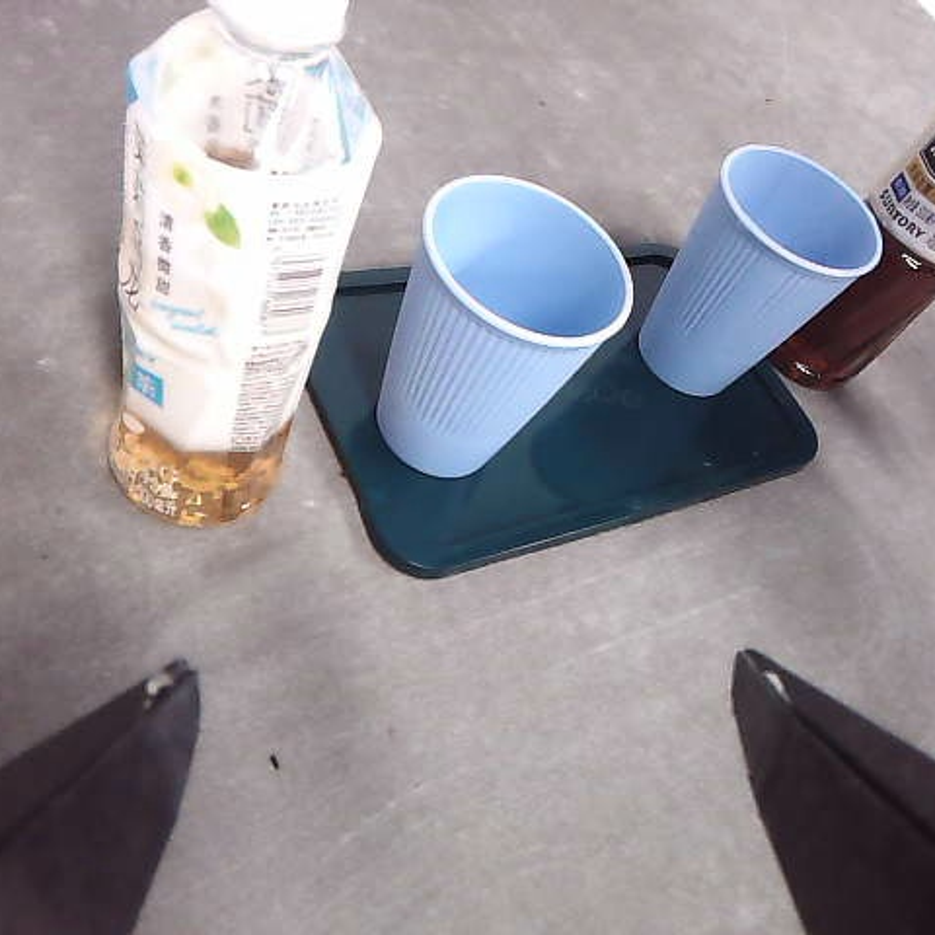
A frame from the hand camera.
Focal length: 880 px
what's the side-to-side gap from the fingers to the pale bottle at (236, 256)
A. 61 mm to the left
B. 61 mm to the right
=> A.
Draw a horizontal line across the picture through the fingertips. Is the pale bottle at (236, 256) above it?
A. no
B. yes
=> B.
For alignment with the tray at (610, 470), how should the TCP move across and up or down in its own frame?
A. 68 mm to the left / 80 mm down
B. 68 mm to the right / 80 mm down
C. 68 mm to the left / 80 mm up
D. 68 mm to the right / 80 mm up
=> B.
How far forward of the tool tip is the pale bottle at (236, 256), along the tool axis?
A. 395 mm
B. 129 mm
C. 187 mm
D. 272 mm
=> B.
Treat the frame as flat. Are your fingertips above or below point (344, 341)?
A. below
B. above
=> A.
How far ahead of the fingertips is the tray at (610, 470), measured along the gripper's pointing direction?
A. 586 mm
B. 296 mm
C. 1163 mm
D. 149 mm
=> B.
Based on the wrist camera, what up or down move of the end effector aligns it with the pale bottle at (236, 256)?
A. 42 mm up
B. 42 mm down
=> A.
